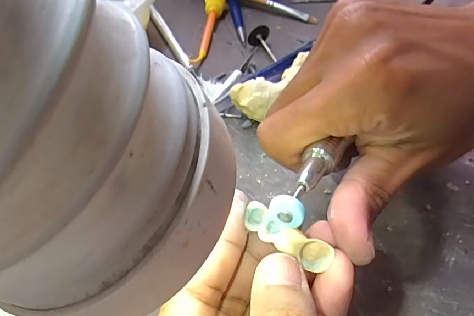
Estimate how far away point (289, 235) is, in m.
0.135
